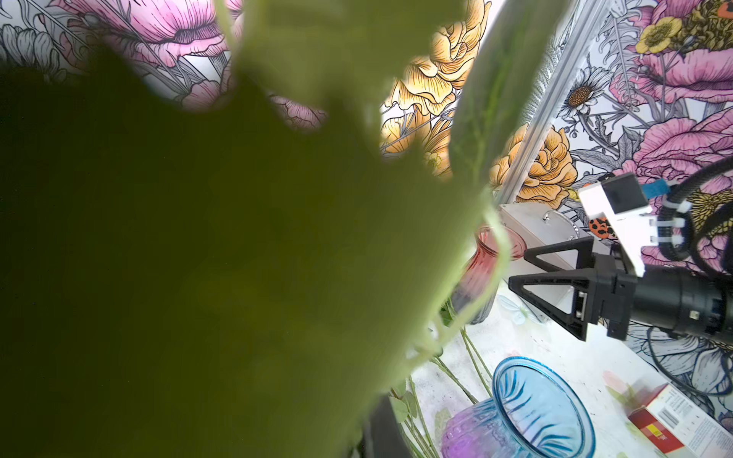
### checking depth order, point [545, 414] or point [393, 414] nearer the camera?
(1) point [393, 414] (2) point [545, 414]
1

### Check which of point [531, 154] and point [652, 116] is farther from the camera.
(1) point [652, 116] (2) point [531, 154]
2

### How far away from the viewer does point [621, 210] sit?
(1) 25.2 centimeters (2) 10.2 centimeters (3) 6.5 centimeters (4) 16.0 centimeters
1

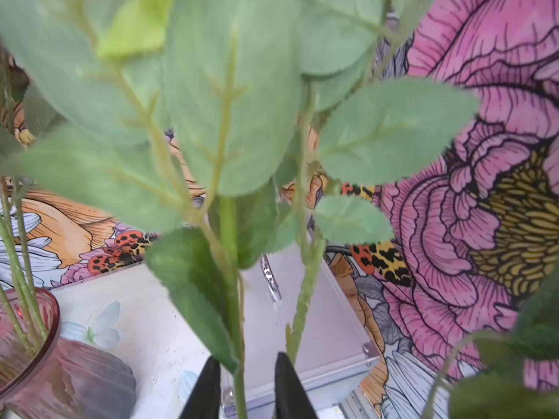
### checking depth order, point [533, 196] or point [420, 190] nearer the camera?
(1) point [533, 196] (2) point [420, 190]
1

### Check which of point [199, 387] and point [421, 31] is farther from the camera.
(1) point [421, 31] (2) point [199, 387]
1

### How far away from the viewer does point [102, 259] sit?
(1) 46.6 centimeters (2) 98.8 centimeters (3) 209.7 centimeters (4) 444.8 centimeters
1

